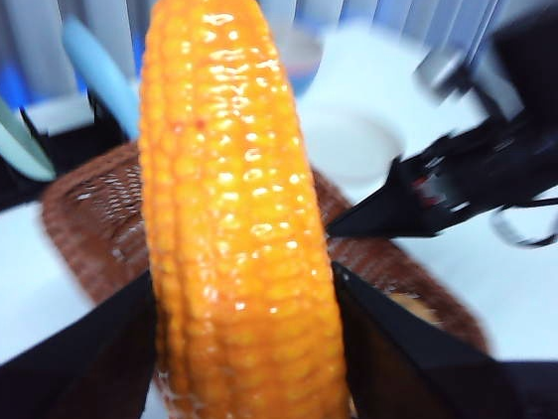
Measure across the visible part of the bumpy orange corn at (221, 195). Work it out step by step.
True span ~ 4.2 cm
Opposite edges: (143, 203), (314, 187)
Span in pixels = sqrt((314 - 143)**2 + (203 - 187)**2) = 172 px
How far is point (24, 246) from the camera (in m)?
0.552
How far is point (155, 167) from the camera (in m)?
0.105
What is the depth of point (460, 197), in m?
0.306
